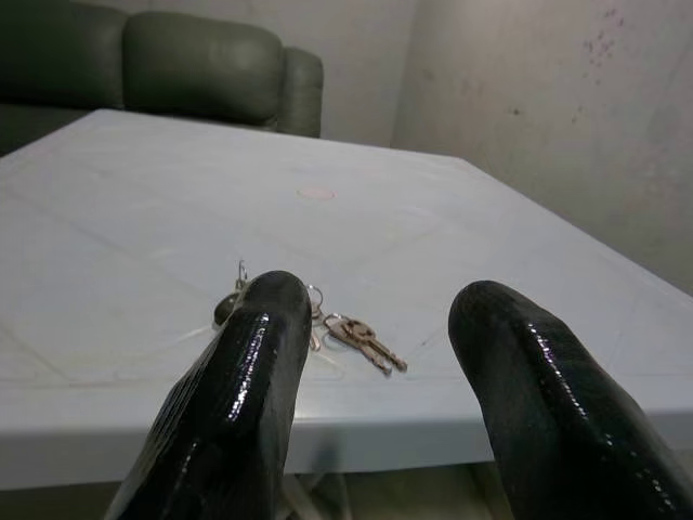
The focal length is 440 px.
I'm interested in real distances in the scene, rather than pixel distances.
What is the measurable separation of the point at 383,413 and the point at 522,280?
25.5cm

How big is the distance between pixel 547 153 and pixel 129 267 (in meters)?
0.863

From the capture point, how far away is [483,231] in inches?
21.89

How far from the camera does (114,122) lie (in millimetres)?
844

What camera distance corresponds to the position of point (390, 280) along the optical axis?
39.2 cm

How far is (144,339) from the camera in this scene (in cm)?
26.7

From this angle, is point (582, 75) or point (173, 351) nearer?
point (173, 351)

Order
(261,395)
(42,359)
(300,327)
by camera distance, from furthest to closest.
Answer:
(42,359)
(300,327)
(261,395)

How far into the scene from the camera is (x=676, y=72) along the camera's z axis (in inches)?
27.83

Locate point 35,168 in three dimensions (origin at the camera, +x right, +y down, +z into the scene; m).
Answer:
(-0.373, -0.103, 0.510)

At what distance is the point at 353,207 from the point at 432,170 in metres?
0.329

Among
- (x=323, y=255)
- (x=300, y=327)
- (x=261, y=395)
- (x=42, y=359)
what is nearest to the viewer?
(x=261, y=395)

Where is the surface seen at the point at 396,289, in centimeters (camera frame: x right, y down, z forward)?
(4.0, 2.9, 37.6)

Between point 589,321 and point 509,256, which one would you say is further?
point 509,256

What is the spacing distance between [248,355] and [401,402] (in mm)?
206

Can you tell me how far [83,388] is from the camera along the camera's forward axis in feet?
0.742

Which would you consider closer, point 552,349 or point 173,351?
point 552,349

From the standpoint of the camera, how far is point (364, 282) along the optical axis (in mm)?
379

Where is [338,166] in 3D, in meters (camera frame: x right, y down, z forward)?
(-0.022, -0.157, 0.768)

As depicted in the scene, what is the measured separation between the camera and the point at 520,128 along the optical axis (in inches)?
40.04

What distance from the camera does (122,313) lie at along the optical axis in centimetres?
28.7

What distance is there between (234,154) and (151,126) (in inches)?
8.65

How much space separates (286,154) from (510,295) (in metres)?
0.750
